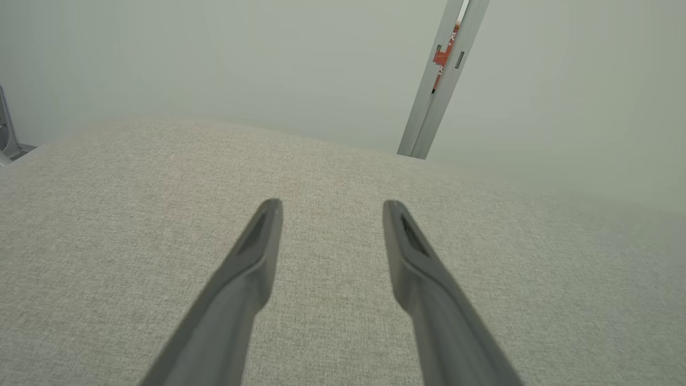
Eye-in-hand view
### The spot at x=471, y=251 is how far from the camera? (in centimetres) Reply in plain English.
The camera sees the spot at x=471, y=251 at a depth of 31.4 cm.

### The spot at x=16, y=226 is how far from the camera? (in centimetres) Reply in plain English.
The camera sees the spot at x=16, y=226 at a depth of 23.0 cm.

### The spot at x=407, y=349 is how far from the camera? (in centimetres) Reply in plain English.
The camera sees the spot at x=407, y=349 at a depth of 21.8 cm.

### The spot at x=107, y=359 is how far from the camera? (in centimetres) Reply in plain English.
The camera sees the spot at x=107, y=359 at a depth of 17.2 cm.

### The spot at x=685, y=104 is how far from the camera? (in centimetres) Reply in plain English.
The camera sees the spot at x=685, y=104 at a depth of 77.6 cm.

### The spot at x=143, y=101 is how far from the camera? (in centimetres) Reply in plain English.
The camera sees the spot at x=143, y=101 at a depth of 74.8 cm.

